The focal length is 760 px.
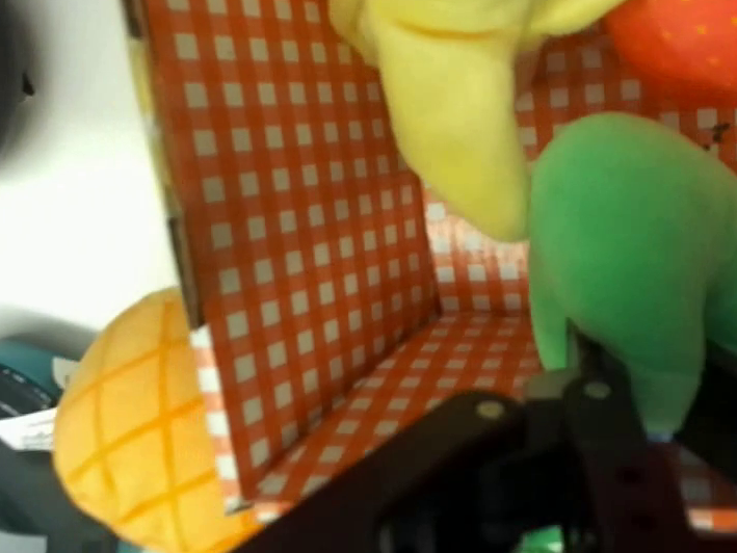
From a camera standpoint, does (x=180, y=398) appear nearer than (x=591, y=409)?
No

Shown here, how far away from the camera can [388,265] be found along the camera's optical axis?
23.1 cm

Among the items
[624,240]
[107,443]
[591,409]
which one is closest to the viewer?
[591,409]

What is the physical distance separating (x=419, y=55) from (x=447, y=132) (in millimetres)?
18

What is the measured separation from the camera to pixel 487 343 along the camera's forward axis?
0.23 meters

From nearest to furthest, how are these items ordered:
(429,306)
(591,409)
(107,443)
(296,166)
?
(591,409) < (296,166) < (107,443) < (429,306)

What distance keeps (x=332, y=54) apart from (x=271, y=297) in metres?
0.07

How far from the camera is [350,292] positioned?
21.6 cm

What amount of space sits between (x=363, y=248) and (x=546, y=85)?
0.248 feet

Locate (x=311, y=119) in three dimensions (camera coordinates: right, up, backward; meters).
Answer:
(-0.014, 0.041, -0.201)

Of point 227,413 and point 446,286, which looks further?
point 446,286

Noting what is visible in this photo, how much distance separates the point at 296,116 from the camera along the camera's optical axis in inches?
7.74

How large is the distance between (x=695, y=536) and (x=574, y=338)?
2.71 inches

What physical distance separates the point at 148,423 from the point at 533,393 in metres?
0.12

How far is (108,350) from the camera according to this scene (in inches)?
8.98

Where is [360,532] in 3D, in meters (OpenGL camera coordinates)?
(-0.001, -0.031, -0.095)

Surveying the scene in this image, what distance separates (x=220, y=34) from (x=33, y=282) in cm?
18.7

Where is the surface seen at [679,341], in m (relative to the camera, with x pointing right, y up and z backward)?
(0.057, -0.012, -0.134)

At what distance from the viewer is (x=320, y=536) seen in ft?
0.31

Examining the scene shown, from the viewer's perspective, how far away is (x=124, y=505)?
0.22 metres

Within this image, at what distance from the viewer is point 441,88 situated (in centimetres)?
16.7

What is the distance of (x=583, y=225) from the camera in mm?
143

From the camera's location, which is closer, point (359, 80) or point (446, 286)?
point (359, 80)
